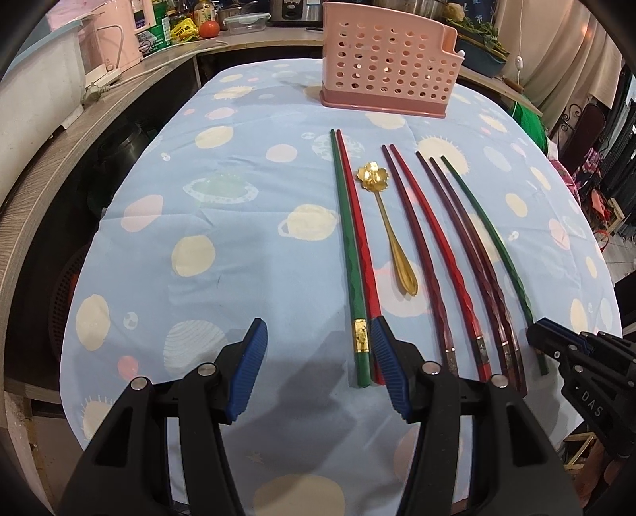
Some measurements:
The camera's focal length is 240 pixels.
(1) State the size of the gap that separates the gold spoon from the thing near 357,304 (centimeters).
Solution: 1.2
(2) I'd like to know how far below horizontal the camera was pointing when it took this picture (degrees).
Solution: 61
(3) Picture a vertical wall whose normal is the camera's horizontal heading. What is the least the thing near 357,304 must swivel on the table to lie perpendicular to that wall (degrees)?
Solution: 6
